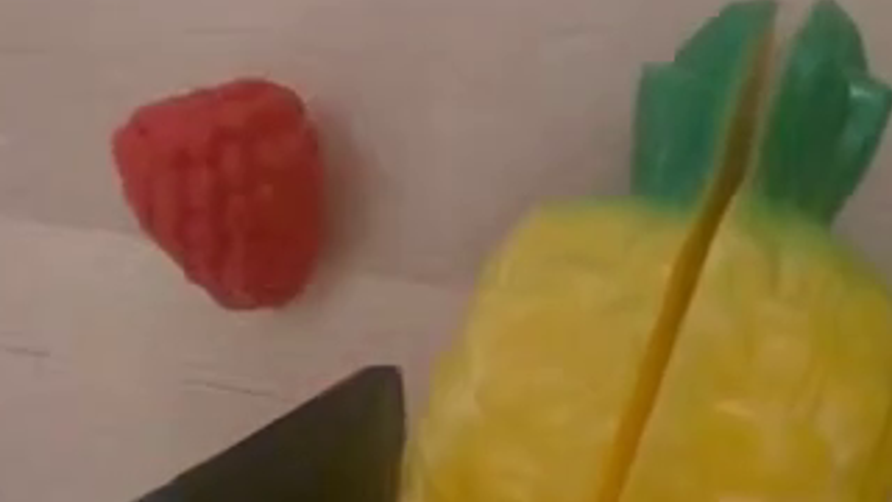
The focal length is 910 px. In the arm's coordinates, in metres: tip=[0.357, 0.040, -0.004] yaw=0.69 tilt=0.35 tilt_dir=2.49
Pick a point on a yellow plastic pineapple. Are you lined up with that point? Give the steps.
Yellow plastic pineapple: pixel (656, 461)
Where the gripper would land: (669, 400)
Gap right in the image ~ -0.001 m
Gap up in the image ~ 0.000 m
Image right, in the arm's axes = (cos(yaw), sin(yaw)) = (cos(0.69), sin(0.69)) = (0.771, 0.637)
Image up, in the arm's axes = (-sin(yaw), cos(yaw)) = (-0.637, 0.771)
Move = gap right * image right + gap up * image up = -0.001 * (0.771, 0.637) + 0.000 * (-0.637, 0.771) = (-0.001, -0.001) m
Goal = tip + move = (0.357, 0.040) + (-0.001, -0.001) = (0.356, 0.039) m
Distance to move = sqrt((-0.001)**2 + (-0.001)**2) = 0.001 m
Lined up (within 0.02 m)? 0.001 < 0.02, so yes
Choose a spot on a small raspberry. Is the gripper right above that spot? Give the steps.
Small raspberry: pixel (224, 188)
Where the gripper would land: (669, 400)
Gap right in the image ~ -0.051 m
Gap up in the image ~ 0.026 m
Image right, in the arm's axes = (cos(yaw), sin(yaw)) = (cos(0.69), sin(0.69)) = (0.771, 0.637)
Image up, in the arm's axes = (-sin(yaw), cos(yaw)) = (-0.637, 0.771)
Move = gap right * image right + gap up * image up = -0.051 * (0.771, 0.637) + 0.026 * (-0.637, 0.771) = (-0.056, -0.012) m
Goal = tip + move = (0.357, 0.040) + (-0.056, -0.012) = (0.301, 0.028) m
Distance to move = sqrt((-0.056)**2 + (-0.012)**2) = 0.057 m
Lined up (within 0.02 m)? 0.057 >= 0.02, so no
